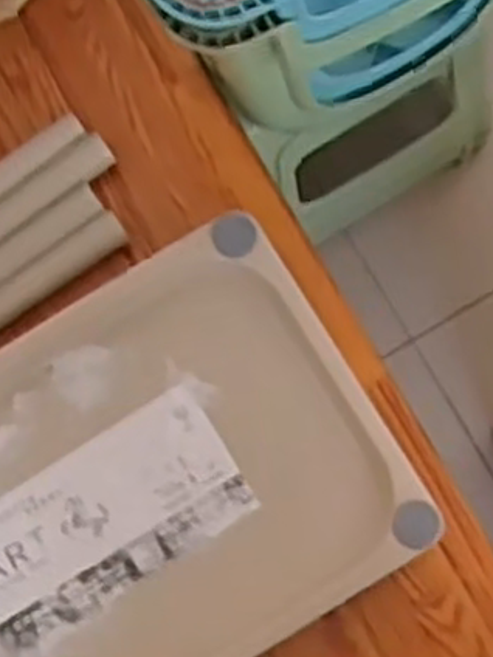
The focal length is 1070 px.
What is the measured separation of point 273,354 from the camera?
0.775 metres

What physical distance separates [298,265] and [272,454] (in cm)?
14.4

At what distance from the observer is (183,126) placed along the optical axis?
865 millimetres

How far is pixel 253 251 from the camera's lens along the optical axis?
782 mm

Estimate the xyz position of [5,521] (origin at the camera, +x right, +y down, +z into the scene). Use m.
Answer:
(-0.179, 0.144, 0.790)

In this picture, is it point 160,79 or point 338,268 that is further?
point 338,268

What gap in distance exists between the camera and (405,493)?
0.732m

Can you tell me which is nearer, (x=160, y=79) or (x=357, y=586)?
(x=357, y=586)

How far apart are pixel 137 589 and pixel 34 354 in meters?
0.192

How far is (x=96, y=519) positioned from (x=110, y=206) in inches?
9.62

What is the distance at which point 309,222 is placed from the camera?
4.100 ft

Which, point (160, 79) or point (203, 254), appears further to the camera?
point (160, 79)

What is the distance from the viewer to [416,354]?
52.55 inches

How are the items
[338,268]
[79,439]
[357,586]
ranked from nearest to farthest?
[357,586] → [79,439] → [338,268]

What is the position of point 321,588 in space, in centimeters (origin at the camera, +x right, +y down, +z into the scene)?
(5.3, 18.2, 73.5)

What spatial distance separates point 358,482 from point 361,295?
62.9 centimetres

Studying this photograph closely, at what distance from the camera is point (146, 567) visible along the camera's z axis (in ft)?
2.522

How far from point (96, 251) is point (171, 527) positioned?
0.723ft

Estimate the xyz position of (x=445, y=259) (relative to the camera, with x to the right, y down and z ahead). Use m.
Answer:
(0.253, -0.085, 1.371)

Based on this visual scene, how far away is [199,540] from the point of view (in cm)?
76.9

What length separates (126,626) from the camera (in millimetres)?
751

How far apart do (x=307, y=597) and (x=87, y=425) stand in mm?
210

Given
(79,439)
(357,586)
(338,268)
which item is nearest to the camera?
(357,586)
